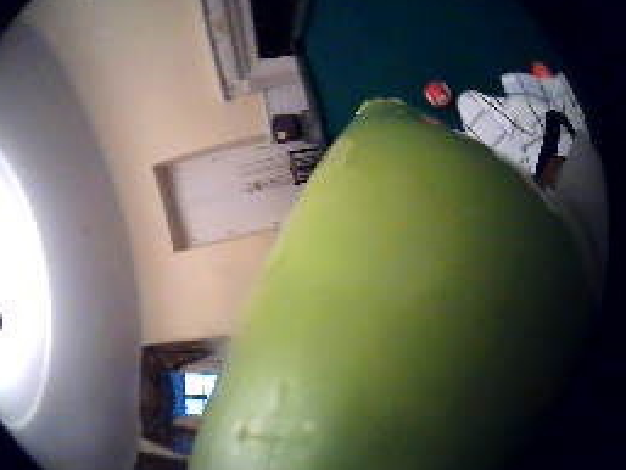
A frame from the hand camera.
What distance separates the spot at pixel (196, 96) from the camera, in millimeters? 2047 mm
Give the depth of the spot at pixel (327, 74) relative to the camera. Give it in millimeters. 718 mm
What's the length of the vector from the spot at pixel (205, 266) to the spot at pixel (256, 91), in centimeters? 279.7 cm
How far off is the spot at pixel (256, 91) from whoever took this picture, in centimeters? 226.2 cm
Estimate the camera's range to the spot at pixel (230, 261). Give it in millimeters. 2632 mm
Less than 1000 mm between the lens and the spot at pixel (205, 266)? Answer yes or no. no
